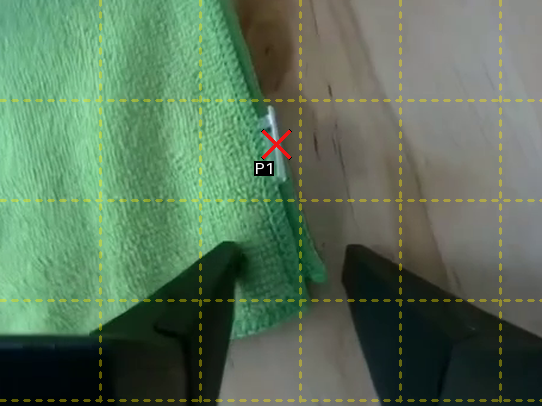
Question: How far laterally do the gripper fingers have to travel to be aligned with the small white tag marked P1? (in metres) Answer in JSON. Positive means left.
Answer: {"left_m": 0.007}

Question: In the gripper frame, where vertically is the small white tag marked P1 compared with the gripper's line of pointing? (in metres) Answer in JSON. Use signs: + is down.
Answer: {"down_m": -0.034}

